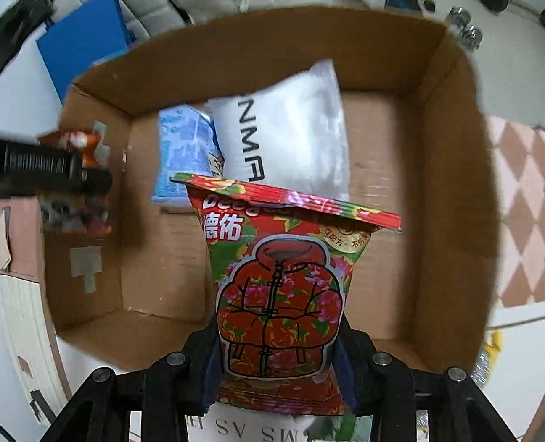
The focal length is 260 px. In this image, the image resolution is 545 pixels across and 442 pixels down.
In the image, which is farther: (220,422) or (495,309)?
(220,422)

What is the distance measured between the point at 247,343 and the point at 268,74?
21.3 centimetres

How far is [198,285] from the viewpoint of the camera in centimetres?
24.4

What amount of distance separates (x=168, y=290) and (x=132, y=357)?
9.7 cm

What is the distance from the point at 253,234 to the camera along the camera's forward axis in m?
0.086

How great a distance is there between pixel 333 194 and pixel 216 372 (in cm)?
14.5

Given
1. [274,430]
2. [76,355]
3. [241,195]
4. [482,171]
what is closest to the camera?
[241,195]

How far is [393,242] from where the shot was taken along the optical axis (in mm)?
208

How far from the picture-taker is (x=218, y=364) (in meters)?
0.083

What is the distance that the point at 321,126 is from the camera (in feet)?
0.578

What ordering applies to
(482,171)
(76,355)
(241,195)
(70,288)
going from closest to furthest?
(241,195), (482,171), (70,288), (76,355)

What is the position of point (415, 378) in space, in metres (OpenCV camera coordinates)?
(0.046, 0.050, 0.063)

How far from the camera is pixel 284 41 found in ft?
0.533

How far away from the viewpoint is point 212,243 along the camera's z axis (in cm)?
8.7

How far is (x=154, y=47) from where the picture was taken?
0.156m

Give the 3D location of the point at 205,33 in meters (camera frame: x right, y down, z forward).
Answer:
(-0.050, -0.141, 0.151)

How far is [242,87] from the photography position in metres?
0.228

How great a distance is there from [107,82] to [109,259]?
0.625 ft

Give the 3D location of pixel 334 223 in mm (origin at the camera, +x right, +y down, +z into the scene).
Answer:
(21, 1, 86)

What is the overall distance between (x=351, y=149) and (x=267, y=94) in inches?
3.63

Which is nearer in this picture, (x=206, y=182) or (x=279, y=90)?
(x=206, y=182)

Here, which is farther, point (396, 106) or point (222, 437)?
point (222, 437)

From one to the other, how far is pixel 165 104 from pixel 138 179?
0.090 metres
